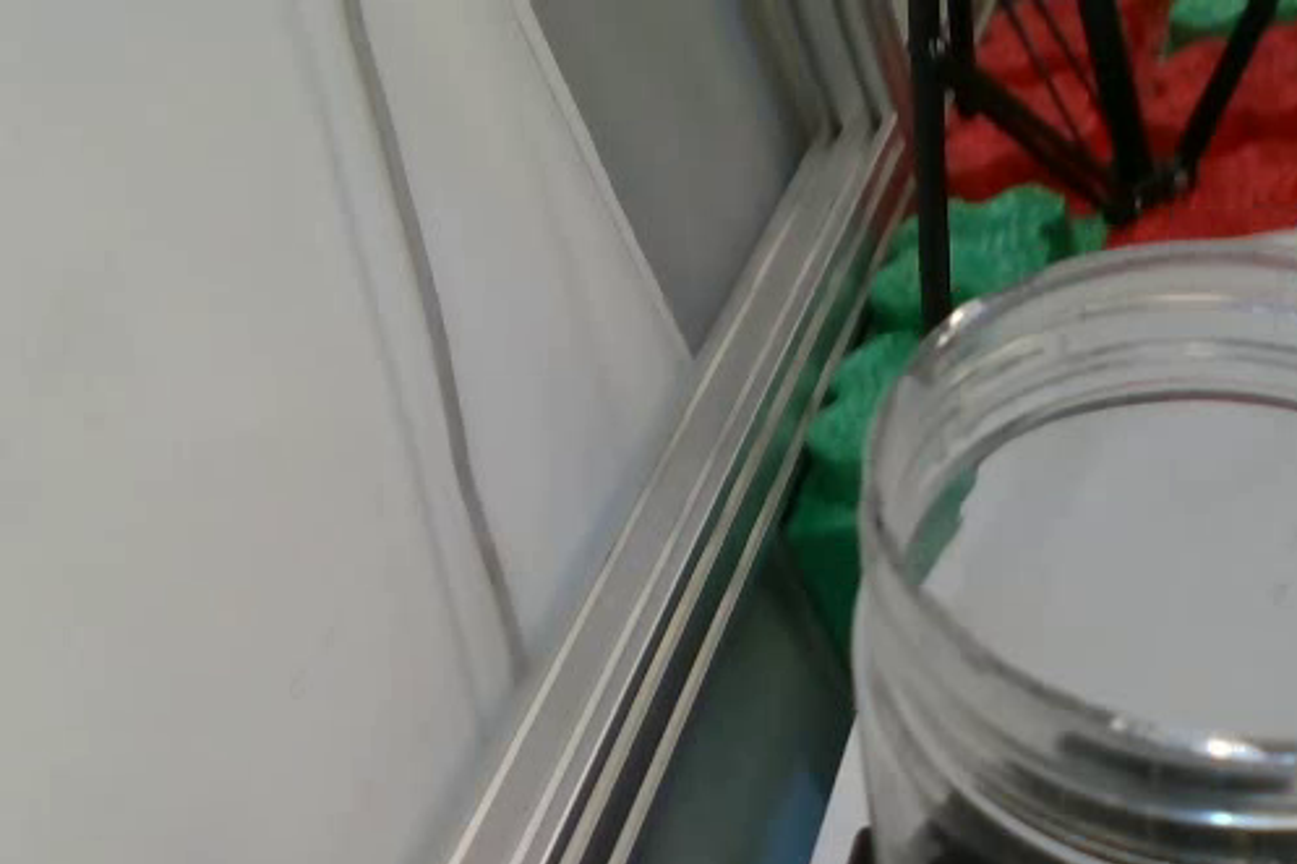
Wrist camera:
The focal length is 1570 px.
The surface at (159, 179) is 0.26 m above the table.
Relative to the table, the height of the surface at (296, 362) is 0.18 m.
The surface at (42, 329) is 0.25 m above the table.
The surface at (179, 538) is 0.17 m above the table.
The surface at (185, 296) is 0.23 m above the table.
